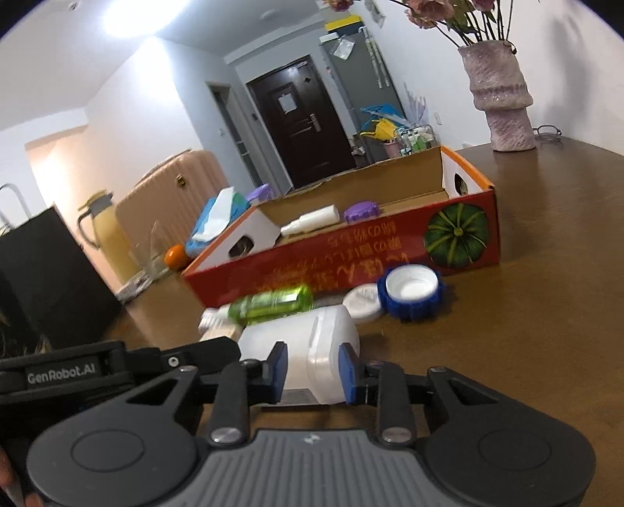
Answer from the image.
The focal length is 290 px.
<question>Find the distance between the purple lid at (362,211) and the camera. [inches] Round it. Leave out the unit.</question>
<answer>16</answer>
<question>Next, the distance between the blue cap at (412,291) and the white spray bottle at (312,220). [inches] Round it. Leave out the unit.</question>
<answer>11</answer>
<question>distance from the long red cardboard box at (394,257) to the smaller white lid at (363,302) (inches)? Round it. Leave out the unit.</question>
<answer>2</answer>
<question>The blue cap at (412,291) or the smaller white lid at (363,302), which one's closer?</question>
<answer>blue cap</answer>
